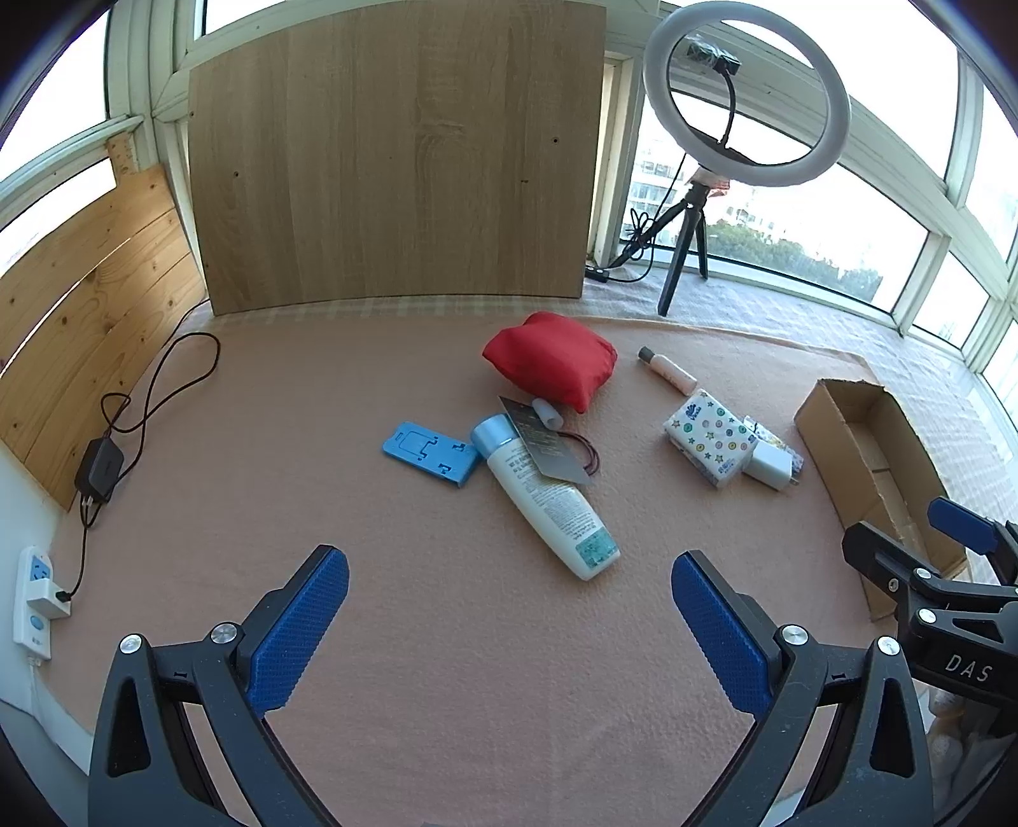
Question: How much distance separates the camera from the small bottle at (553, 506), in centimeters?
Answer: Around 26.1 centimeters.

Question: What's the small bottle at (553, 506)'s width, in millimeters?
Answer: The small bottle at (553, 506): about 36 millimeters.

